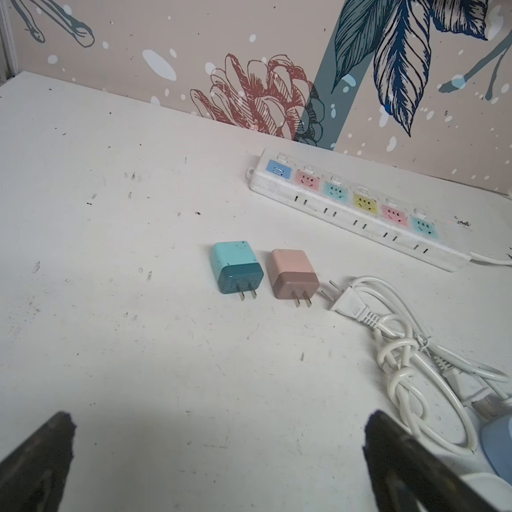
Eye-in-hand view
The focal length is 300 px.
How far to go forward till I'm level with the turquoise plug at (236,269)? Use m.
Approximately 0.184 metres.
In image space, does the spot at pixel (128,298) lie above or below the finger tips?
The spot at pixel (128,298) appears above the finger tips in the frame.
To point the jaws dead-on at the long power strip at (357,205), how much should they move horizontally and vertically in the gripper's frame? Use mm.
Shift 194 millimetres to the right and 34 millimetres down.
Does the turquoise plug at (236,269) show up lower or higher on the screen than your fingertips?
The turquoise plug at (236,269) is higher in the photo.
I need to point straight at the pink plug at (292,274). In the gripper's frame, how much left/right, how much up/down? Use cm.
The in-plane displacement from the gripper axis to the pink plug at (292,274) amounts to 7.8 centimetres to the right and 5.8 centimetres down.
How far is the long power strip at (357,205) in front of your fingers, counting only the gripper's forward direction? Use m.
0.322 metres forward.
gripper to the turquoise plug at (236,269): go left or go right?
Should be right.
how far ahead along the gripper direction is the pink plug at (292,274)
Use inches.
Estimated 7.6 inches.
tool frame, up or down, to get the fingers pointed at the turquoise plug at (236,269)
In the gripper frame, pointing straight at the turquoise plug at (236,269) requires the gripper to move down.
